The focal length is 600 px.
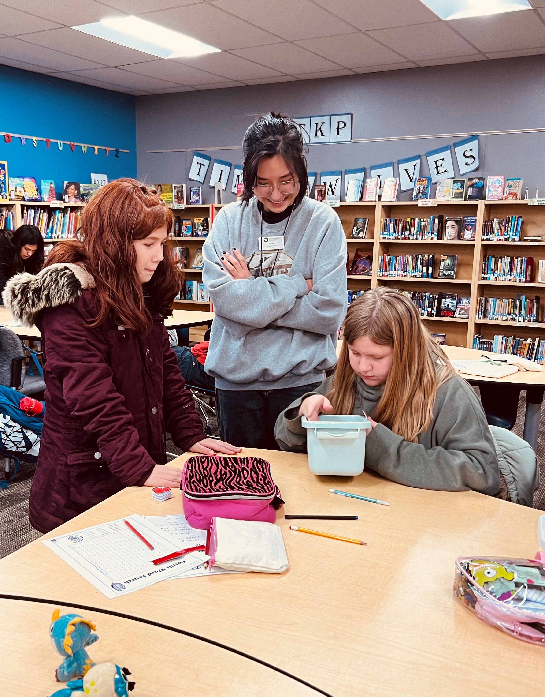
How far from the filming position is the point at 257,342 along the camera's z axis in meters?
1.83

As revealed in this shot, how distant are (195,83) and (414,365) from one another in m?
6.17

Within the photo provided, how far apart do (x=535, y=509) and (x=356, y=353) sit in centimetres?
56

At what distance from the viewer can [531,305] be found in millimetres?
5617

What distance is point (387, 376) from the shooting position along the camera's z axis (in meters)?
1.56

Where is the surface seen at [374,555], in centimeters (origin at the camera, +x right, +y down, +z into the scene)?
(19, 39, 112)

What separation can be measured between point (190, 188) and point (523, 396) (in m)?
4.58

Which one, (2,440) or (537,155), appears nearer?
(2,440)

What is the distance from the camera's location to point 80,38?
5.12 metres

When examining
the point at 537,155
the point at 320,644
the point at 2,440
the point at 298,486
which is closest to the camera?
the point at 320,644

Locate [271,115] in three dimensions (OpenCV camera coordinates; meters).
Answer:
(0.00, -0.68, 1.74)

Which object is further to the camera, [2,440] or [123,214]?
[2,440]

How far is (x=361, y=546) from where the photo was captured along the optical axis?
116 cm

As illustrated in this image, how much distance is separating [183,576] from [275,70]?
597 centimetres

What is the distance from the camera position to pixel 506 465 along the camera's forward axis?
1.54 meters

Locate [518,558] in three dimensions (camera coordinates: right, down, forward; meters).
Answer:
(0.45, 0.38, 1.08)

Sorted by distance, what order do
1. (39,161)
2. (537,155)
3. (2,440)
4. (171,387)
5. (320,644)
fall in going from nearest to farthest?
(320,644)
(171,387)
(2,440)
(537,155)
(39,161)

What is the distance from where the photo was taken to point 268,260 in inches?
74.0

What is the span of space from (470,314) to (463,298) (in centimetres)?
21

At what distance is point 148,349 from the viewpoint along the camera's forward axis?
1.58 meters

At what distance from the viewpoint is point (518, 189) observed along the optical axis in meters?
5.52

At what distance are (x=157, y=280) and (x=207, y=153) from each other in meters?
6.04
